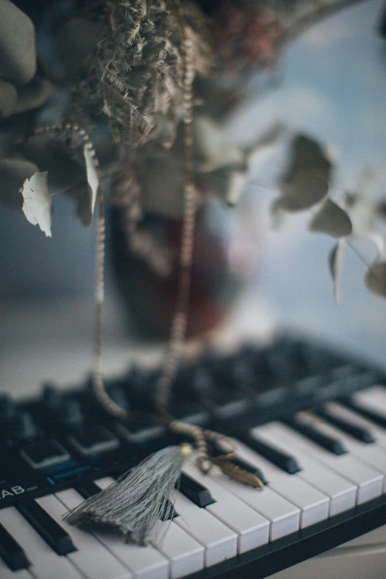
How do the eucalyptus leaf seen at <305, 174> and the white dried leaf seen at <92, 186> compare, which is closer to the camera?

The white dried leaf.

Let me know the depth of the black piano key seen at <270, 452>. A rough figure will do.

About 39 cm.

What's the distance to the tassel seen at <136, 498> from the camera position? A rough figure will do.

About 34 cm.

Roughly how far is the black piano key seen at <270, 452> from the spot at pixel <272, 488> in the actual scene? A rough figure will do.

About 3 cm.

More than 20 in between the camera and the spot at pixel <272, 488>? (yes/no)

No.

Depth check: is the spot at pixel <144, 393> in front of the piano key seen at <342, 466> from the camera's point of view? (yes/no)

No.

